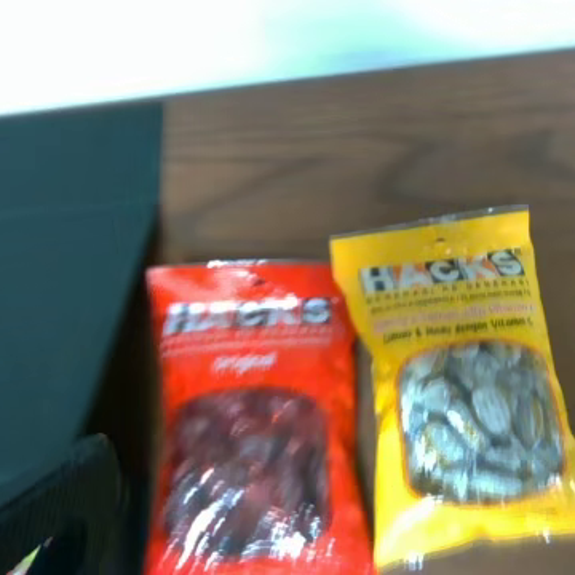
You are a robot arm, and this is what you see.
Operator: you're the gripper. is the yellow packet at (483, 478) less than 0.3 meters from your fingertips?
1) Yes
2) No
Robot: 1)
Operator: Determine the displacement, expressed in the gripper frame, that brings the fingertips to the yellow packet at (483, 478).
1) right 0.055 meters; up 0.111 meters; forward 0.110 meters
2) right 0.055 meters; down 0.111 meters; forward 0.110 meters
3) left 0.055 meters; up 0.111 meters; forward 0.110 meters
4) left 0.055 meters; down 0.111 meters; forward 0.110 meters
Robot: 2)
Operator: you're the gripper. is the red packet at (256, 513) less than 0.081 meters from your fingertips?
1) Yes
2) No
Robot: 2)
